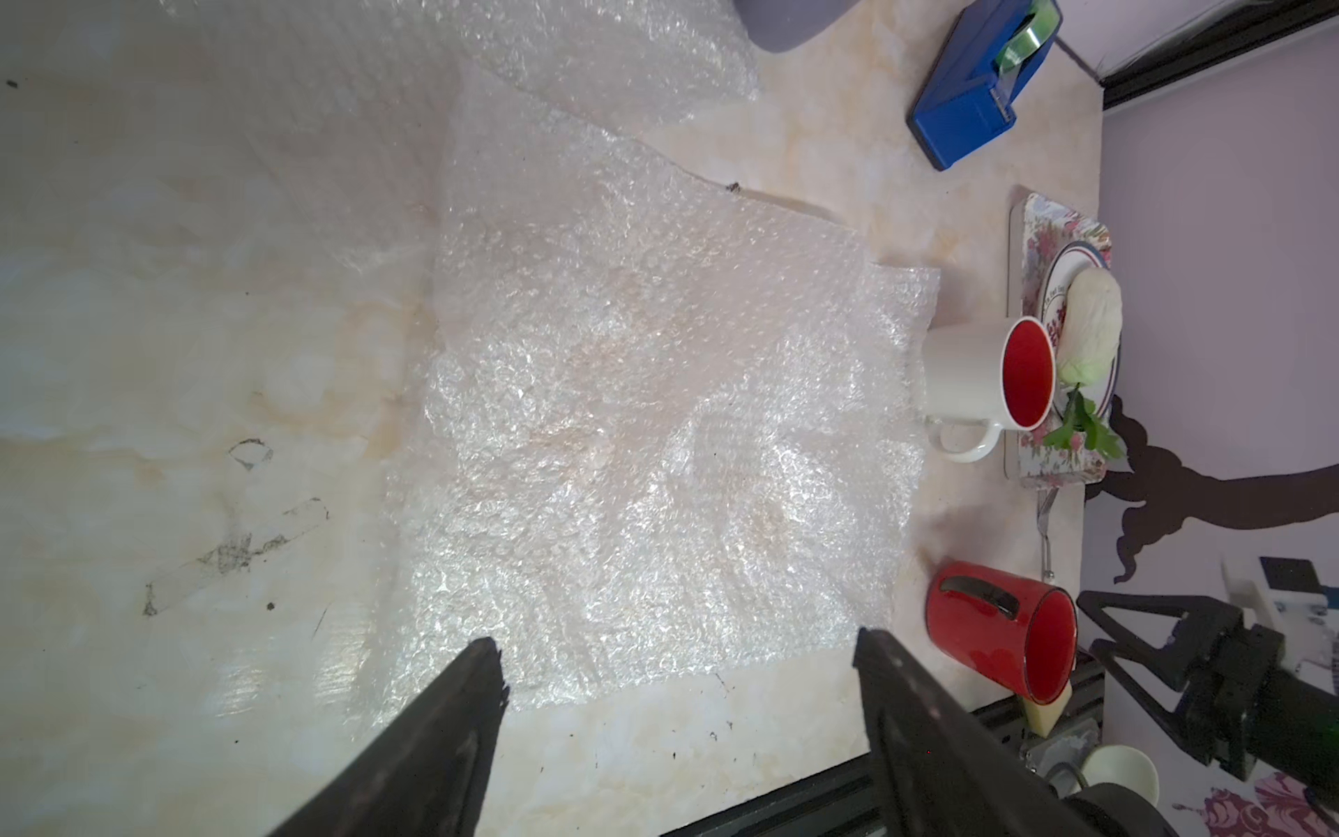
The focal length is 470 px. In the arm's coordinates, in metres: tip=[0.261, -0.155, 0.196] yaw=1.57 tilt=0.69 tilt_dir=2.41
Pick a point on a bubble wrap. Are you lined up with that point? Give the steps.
Bubble wrap: at (657, 472)
Where the gripper would land if lowered straight down: (509, 514)
Gap right in the image ≈ 0.090 m
Gap up in the image ≈ 0.017 m
Image right, in the arm's axes = (cos(yaw), sin(yaw)) = (cos(1.57), sin(1.57)) = (0.001, 1.000)
Image up, in the arm's axes = (-sin(yaw), cos(yaw)) = (-1.000, 0.001)
Move = gap right × image right + gap up × image up = 0.090 × (0.001, 1.000) + 0.017 × (-1.000, 0.001) = (-0.017, 0.090) m
New position = tip + move = (0.261, -0.155) + (-0.017, 0.090) = (0.244, -0.065) m
Length of the move = √((-0.017)² + 0.090²) = 0.092 m
Lined up (within 0.02 m)? 0.092 ≥ 0.02, so no
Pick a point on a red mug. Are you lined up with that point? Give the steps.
Red mug: at (1001, 623)
Where the gripper would land if lowered straight down: (509, 514)
Gap right in the image ≈ 0.372 m
Gap up in the image ≈ -0.108 m
Image right, in the arm's axes = (cos(yaw), sin(yaw)) = (cos(1.57), sin(1.57)) = (0.001, 1.000)
Image up, in the arm's axes = (-sin(yaw), cos(yaw)) = (-1.000, 0.001)
Move = gap right × image right + gap up × image up = 0.372 × (0.001, 1.000) + (-0.108) × (-1.000, 0.001) = (0.108, 0.372) m
New position = tip + move = (0.261, -0.155) + (0.108, 0.372) = (0.369, 0.217) m
Length of the move = √(0.108² + 0.372²) = 0.387 m
Lined up (within 0.02 m)? 0.387 ≥ 0.02, so no
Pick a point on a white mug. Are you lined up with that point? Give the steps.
White mug: at (987, 361)
Where the gripper would land if lowered straight down: (509, 514)
Gap right in the image ≈ 0.334 m
Gap up in the image ≈ 0.087 m
Image right, in the arm's axes = (cos(yaw), sin(yaw)) = (cos(1.57), sin(1.57)) = (0.001, 1.000)
Image up, in the arm's axes = (-sin(yaw), cos(yaw)) = (-1.000, 0.001)
Move = gap right × image right + gap up × image up = 0.334 × (0.001, 1.000) + 0.087 × (-1.000, 0.001) = (-0.087, 0.334) m
New position = tip + move = (0.261, -0.155) + (-0.087, 0.334) = (0.174, 0.179) m
Length of the move = √((-0.087)² + 0.334²) = 0.345 m
Lined up (within 0.02 m)? 0.345 ≥ 0.02, so no
